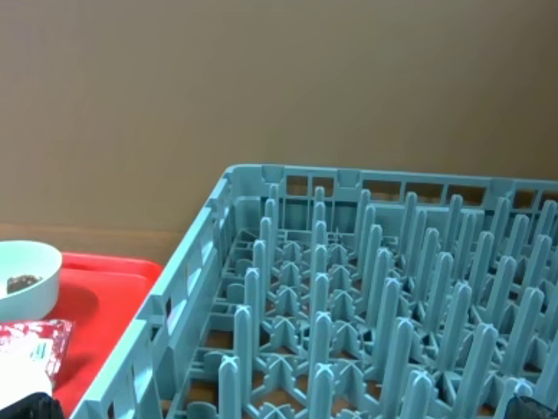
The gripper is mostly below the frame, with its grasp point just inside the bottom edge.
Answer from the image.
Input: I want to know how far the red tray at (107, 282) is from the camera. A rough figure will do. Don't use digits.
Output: four hundred ninety-six millimetres
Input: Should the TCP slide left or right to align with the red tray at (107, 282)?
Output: left
